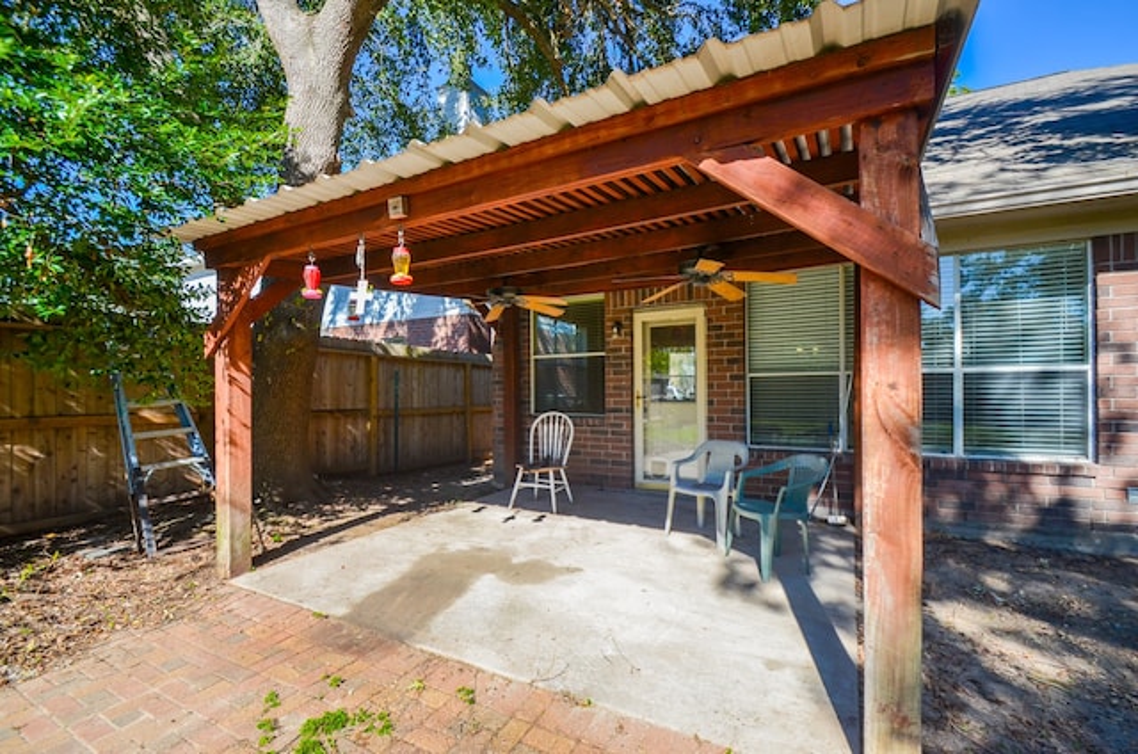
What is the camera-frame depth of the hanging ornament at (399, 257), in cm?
303.4
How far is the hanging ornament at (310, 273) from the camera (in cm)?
312.9
